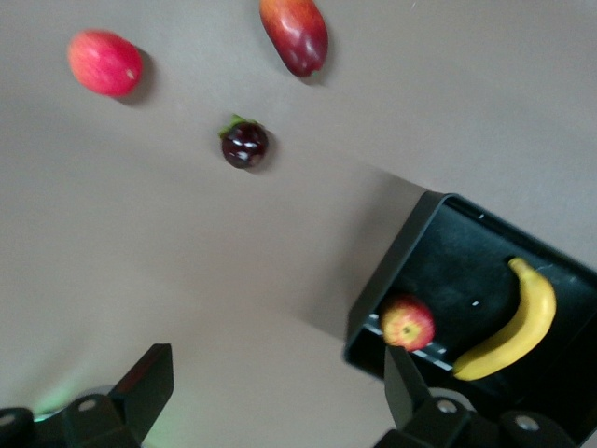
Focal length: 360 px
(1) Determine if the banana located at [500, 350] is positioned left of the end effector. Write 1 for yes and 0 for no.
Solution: 0
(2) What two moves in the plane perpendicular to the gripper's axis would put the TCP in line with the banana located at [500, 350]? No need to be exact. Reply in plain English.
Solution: To line the gripper up with the banana located at [500, 350] in its own frame, it should move 11 in right and 5 in down.
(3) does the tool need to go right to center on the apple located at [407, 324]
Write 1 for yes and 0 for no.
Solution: 1
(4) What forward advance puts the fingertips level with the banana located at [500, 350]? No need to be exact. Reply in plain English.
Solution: Along the gripper's pointing direction, the banana located at [500, 350] lies ahead of the fingertips by 12 in.
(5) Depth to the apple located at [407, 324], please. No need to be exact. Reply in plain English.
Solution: In this image, the depth of the apple located at [407, 324] is roughly 18 in.
